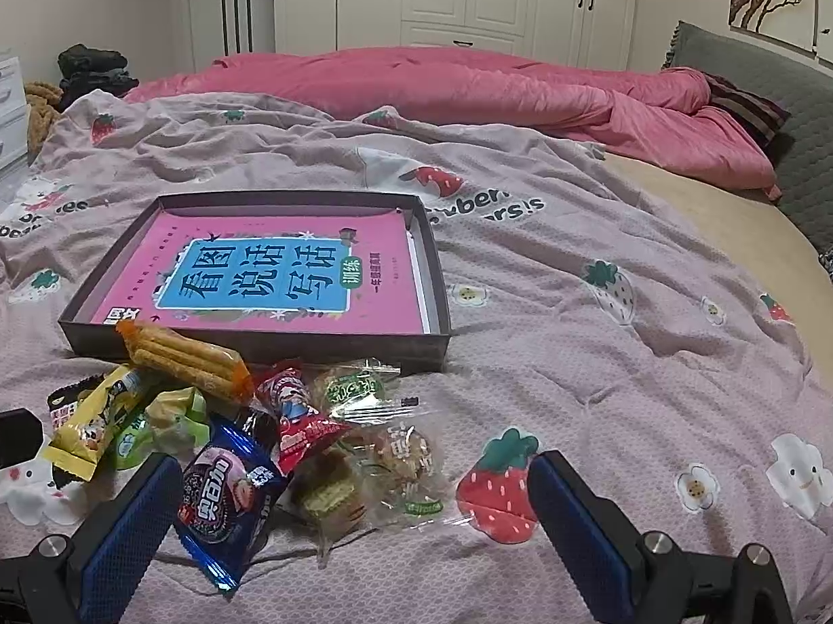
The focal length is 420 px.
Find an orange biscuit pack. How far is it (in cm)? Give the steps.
Pixel: (190, 359)
Edges: (177, 379), (192, 339)
Span in pixels = sqrt((192 - 177)^2 + (379 - 339)^2) = 43 px
Actual span: about 2.6 cm
Distance from the camera = focal length * actual span / span in pixels = 420 * 2.6 / 43 = 25.4 cm
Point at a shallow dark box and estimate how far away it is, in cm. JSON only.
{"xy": [431, 267], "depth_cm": 35.8}
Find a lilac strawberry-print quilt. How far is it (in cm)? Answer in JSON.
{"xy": [599, 302], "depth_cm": 33.9}
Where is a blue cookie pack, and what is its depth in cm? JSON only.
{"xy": [226, 502], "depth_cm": 18.9}
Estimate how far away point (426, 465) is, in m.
0.20
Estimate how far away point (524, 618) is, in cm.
15.9
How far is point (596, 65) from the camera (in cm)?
204.6
